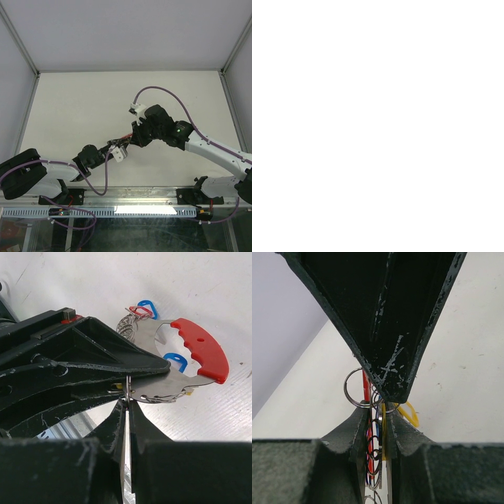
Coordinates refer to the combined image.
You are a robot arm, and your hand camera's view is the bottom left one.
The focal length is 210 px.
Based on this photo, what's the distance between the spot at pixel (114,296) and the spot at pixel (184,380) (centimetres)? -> Just about 22.5 centimetres.
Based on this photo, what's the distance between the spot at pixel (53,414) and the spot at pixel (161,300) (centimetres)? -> Just about 23.1 centimetres.
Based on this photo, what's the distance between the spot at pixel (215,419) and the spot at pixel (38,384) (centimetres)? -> Just about 23.8 centimetres.
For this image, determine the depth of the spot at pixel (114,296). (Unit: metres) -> 0.328 metres.
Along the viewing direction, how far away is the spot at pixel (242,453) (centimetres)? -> 3.2 centimetres or so.
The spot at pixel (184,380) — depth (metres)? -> Maybe 0.158 metres.
